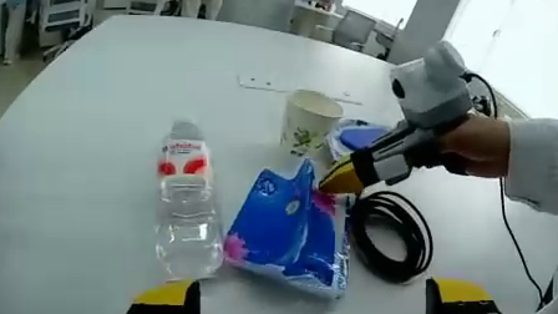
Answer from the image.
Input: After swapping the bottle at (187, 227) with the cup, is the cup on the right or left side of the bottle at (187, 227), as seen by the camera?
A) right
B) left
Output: B
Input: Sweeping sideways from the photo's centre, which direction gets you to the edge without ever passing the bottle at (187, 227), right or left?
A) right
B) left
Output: A
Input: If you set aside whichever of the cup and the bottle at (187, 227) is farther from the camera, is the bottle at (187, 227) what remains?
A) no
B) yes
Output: B
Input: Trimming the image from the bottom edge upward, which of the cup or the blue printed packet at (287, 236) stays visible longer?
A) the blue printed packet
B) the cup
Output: B
